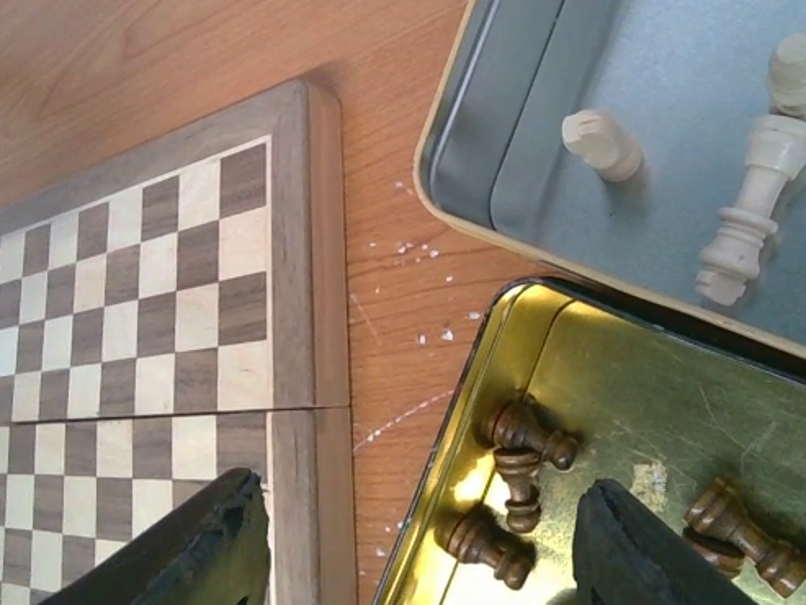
Would you need to slide right to line up with the board at column 165, row 342?
(A) No
(B) Yes
A
How much reach is still needed along the approach axis to get level with the gold tin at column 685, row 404?
(A) 0.089 meters
(B) 0.157 meters
A
Does the gold tin sit on the left-hand side of the gripper in this picture?
(A) Yes
(B) No
B
What's the depth of the board at column 165, row 342 in this frame?
(A) 1.052 meters
(B) 0.698 meters
(C) 0.307 meters
(D) 0.463 meters
C
